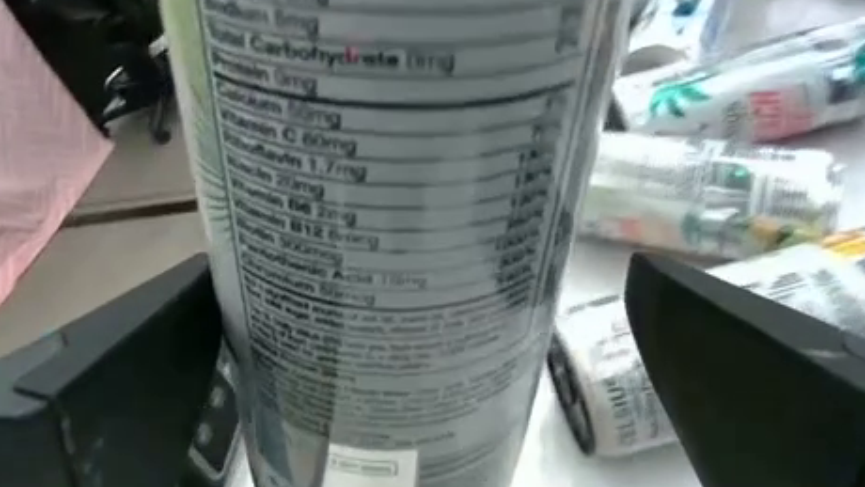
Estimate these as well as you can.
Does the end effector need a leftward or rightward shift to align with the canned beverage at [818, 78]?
Right for the canned beverage at [818, 78].

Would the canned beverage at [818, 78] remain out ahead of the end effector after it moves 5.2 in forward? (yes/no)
Yes.

